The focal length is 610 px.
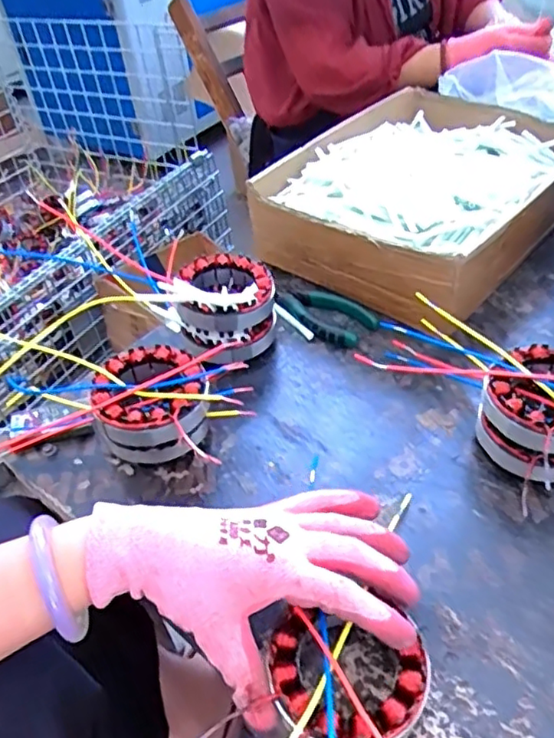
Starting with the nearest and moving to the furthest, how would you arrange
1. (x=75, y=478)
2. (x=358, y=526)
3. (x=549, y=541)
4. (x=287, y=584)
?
1. (x=287, y=584)
2. (x=358, y=526)
3. (x=549, y=541)
4. (x=75, y=478)

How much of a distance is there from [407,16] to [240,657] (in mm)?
992

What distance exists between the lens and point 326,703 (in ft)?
1.019

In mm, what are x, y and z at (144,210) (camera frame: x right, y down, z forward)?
(-290, -347, 1336)

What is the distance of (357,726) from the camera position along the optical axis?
1.003ft

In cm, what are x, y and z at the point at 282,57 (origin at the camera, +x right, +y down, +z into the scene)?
(0.9, -51.1, 100.7)

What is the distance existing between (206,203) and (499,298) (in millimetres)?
937

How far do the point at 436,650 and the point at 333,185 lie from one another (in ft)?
1.377

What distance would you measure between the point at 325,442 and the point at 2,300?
0.775 metres

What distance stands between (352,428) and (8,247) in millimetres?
1160

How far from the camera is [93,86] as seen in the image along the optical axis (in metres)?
1.470

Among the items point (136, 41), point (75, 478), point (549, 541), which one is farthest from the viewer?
point (136, 41)

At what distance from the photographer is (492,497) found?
43.6 centimetres

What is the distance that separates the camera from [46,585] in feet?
1.047

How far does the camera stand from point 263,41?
100.8cm

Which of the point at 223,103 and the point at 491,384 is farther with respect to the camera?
the point at 223,103

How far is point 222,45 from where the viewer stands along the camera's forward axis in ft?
4.353

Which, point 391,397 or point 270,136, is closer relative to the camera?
point 391,397

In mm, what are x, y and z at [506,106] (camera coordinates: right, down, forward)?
(267, -304, 711)

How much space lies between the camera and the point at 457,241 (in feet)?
1.846

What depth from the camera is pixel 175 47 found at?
123.3 centimetres

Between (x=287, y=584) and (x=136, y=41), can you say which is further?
(x=136, y=41)

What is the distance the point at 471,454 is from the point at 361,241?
0.212 meters
